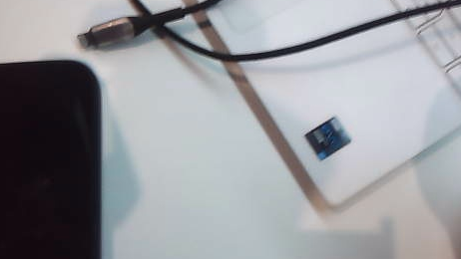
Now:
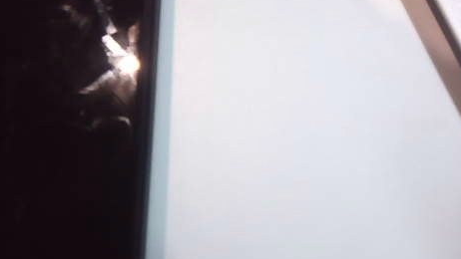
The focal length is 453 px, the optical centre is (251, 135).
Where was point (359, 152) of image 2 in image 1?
[228, 190]
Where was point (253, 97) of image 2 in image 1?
[163, 164]
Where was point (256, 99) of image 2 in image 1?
[165, 165]
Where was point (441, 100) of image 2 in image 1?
[272, 155]
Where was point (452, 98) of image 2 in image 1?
[278, 154]
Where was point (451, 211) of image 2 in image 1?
[283, 219]
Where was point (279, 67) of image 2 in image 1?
[178, 145]
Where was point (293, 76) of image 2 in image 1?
[186, 149]
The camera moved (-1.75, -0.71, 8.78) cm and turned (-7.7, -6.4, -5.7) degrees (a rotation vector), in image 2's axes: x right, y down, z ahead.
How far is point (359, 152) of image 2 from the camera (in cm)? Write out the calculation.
In image 1: (228, 190)
Lens distortion: small
With the camera's turn undone = (228, 190) rotated by (7.7, 6.4, 5.7) degrees = (276, 129)
Parallax in x = 276 - 359 = -83 px
Pixels from centre = 276 - 251 = 25 px
Depth = (focal length × move right - pixels from centre × move ahead) / parallax = (453 × (-1.75) - 25 × 8.78) / (-83) = (-792.75 - 219.5) / (-83) = -1012.25 / (-83) = 12.2 cm
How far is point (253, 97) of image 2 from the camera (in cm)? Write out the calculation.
In image 1: (163, 164)
Lens distortion: small
With the camera's turn undone = (163, 164) rotated by (7.7, 6.4, 5.7) degrees = (215, 97)
Parallax in x = 215 - 253 = -38 px
Pixels from centre = 215 - 251 = -36 px
Depth = (focal length × move right - pixels from centre × move ahead) / parallax = (453 × (-1.75) - (-36) × 8.78) / (-38) = (-792.75 - (-316.08)) / (-38) = -476.67 / (-38) = 12.5 cm
